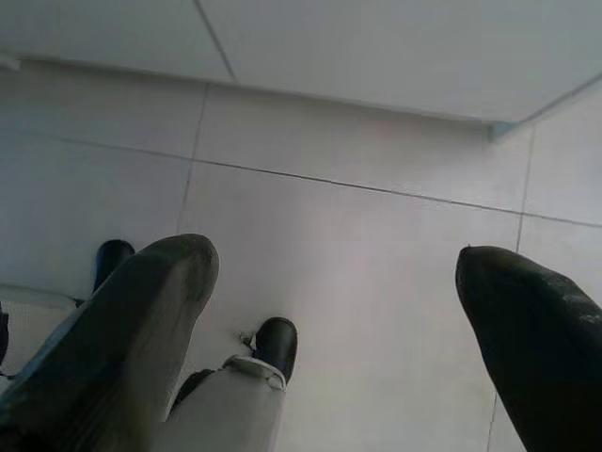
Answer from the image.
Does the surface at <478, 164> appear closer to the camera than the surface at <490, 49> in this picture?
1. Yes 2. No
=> 2
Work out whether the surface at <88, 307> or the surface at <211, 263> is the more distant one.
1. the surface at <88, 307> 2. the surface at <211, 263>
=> 2
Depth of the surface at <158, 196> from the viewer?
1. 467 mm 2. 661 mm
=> 2
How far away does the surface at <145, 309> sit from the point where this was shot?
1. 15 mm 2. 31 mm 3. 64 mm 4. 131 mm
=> 3
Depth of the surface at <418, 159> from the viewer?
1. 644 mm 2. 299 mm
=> 1
